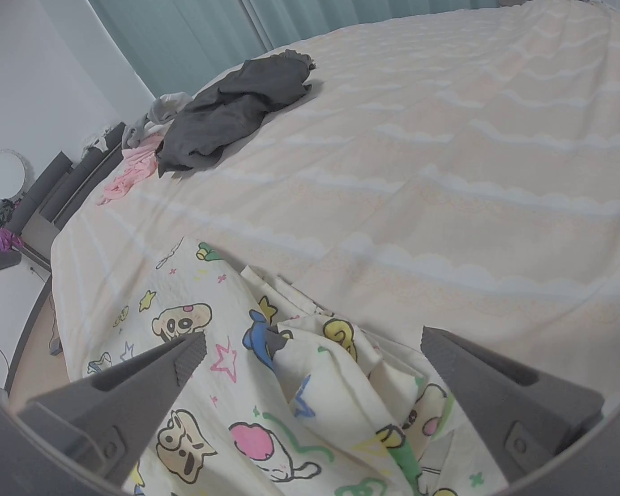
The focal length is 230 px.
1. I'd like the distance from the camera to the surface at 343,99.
12.7 inches.
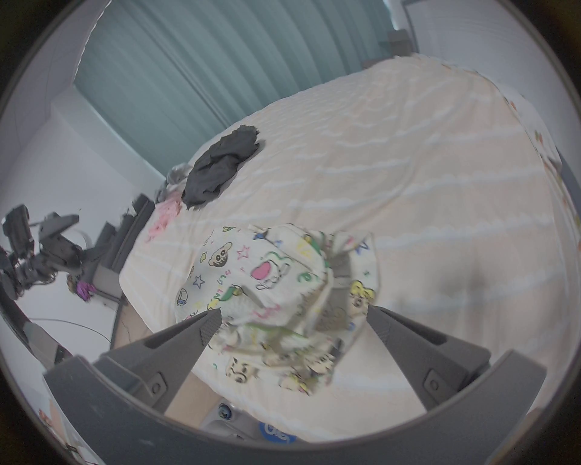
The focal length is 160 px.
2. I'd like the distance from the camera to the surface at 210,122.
53.3 inches.
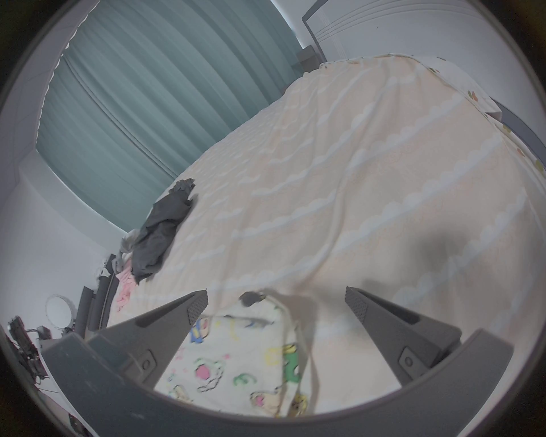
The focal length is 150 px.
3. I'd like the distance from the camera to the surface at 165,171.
53.5 inches.
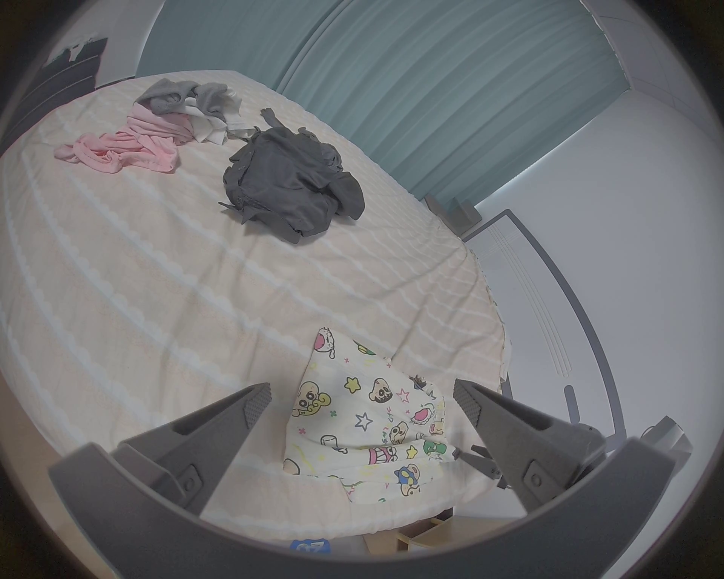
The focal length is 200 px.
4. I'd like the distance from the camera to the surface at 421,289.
22.1 inches.
